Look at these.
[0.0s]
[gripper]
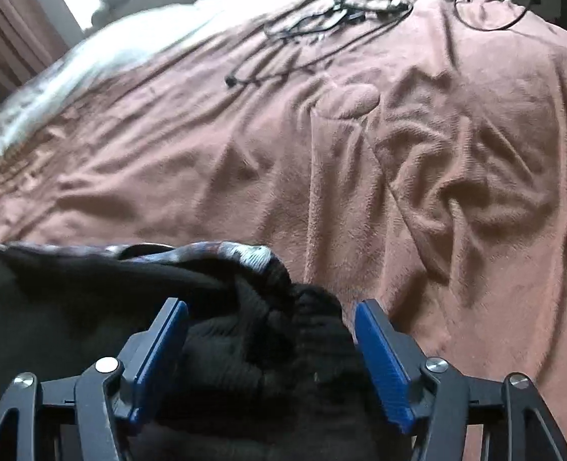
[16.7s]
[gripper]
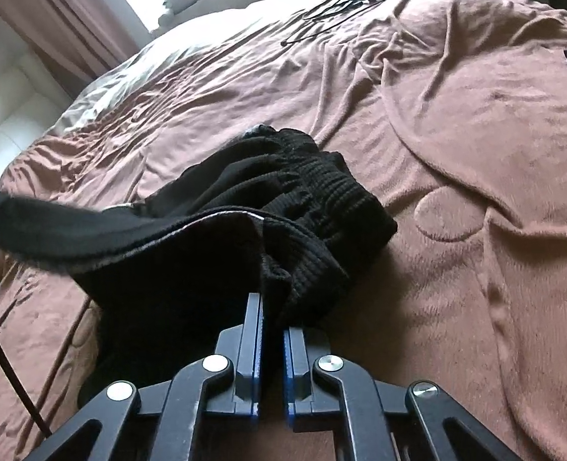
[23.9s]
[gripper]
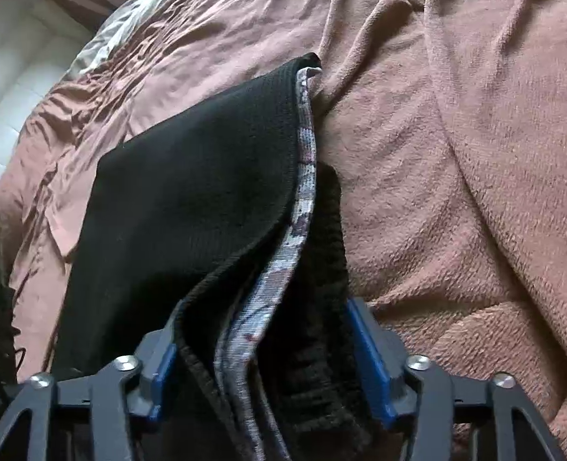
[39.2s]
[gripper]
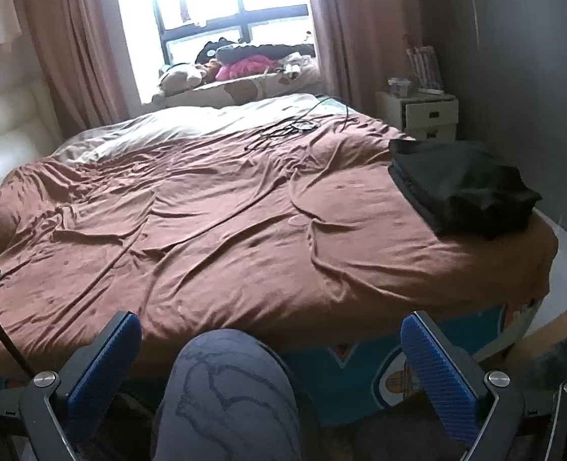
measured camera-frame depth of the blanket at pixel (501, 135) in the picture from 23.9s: 125 mm
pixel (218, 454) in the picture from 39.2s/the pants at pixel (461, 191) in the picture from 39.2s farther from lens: the pants at pixel (461, 191) in the picture from 39.2s
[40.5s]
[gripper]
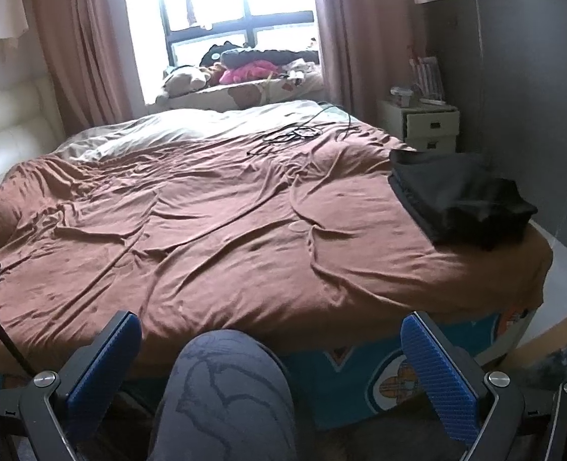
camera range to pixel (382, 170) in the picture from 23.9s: 160 mm
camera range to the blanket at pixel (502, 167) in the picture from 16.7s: 225 mm
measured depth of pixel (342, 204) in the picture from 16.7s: 195 mm
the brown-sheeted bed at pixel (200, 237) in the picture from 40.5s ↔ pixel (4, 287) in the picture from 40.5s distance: 453 mm
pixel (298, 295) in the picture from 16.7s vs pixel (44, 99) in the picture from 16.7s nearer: pixel (298, 295) in the picture from 16.7s
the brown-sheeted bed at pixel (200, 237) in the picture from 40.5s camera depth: 537 mm
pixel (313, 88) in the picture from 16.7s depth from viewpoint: 422 mm
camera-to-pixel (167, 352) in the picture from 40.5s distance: 359 mm
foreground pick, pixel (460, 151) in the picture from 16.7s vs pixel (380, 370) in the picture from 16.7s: pixel (380, 370) in the picture from 16.7s
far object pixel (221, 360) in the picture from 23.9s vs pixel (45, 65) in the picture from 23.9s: pixel (45, 65) in the picture from 23.9s
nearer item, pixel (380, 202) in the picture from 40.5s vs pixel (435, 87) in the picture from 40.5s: pixel (380, 202) in the picture from 40.5s
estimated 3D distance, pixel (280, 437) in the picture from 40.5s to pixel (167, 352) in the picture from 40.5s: 194 mm
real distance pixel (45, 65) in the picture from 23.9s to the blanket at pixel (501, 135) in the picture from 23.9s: 1769 mm
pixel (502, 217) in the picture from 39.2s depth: 392 mm
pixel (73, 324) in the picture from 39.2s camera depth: 373 mm
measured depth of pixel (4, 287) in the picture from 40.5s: 467 mm
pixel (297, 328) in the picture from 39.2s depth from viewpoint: 355 mm
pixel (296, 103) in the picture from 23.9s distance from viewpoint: 139 mm
